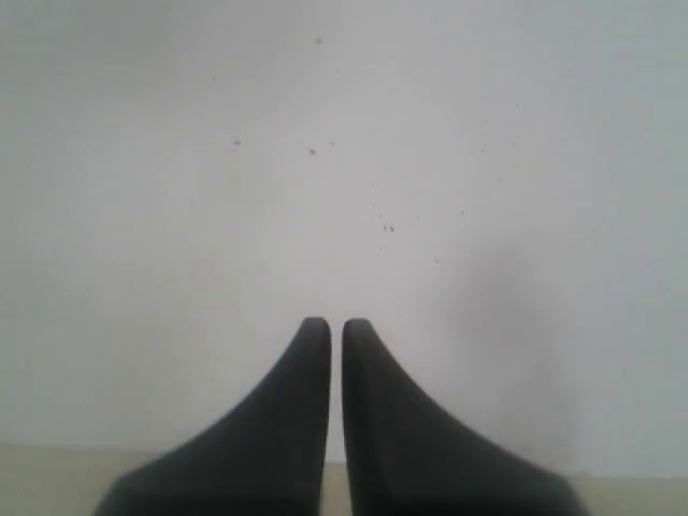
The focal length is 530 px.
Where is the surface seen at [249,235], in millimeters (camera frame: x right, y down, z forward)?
(-111, 2, 641)

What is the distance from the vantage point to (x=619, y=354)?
68.6 cm

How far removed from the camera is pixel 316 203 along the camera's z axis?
0.64 metres

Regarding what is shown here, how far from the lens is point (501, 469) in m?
0.06

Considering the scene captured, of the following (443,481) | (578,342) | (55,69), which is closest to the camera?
(443,481)

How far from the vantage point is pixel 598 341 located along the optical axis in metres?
0.68

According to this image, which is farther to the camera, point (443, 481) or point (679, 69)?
point (679, 69)

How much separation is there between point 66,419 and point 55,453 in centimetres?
6.1

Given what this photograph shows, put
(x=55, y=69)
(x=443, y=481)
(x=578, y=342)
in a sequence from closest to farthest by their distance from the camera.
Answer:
(x=443, y=481) < (x=55, y=69) < (x=578, y=342)

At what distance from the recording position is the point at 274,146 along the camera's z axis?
0.63m

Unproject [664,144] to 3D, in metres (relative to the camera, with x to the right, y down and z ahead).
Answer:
(0.390, -0.108, 0.644)

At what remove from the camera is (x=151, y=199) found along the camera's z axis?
0.63m

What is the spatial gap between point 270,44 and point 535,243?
1.307 ft

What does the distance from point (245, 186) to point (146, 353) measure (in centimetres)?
24.1

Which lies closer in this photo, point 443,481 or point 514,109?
point 443,481

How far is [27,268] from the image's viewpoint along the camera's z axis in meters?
0.64

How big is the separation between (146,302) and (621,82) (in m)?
0.63

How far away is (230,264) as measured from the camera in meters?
0.65

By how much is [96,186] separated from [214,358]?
25.1 cm

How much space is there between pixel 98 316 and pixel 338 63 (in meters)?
0.42

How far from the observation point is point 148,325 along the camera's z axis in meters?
0.65

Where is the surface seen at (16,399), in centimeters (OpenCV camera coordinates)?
(-40.2, 20.5, 66.2)
